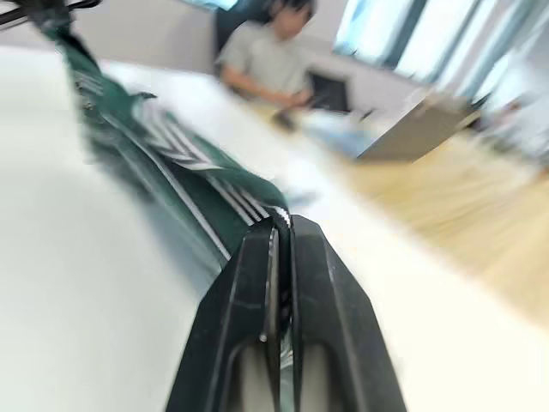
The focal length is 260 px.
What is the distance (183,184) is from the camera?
0.122 m

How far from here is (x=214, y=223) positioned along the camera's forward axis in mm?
112

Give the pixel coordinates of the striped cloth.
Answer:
[164,164]

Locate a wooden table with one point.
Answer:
[463, 197]

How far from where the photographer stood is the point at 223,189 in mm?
107

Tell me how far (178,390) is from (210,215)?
0.070 m

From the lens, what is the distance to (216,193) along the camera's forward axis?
0.109 metres

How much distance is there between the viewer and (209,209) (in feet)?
0.367

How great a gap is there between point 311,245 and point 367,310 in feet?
0.070

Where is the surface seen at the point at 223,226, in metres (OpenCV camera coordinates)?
(-0.022, 0.003, 0.108)

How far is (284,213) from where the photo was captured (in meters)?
0.094

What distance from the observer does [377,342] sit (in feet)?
0.198

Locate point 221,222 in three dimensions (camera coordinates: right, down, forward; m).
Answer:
(-0.023, 0.002, 0.108)

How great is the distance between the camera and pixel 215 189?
0.358ft
